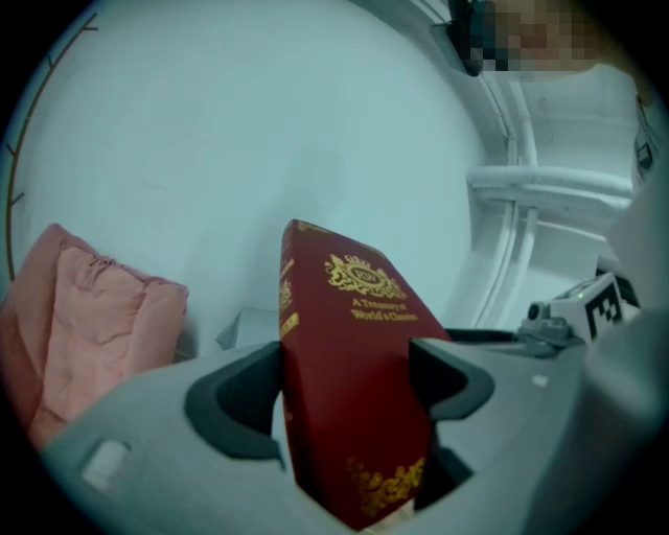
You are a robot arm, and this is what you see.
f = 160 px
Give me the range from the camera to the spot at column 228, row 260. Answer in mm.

about 464 mm

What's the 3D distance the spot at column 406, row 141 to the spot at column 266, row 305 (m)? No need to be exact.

about 1.00 m

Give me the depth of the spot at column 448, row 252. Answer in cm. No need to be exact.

about 104 cm

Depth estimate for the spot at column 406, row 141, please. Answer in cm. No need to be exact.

about 63 cm

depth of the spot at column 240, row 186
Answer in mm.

about 421 mm

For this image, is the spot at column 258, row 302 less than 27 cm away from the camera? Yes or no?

no

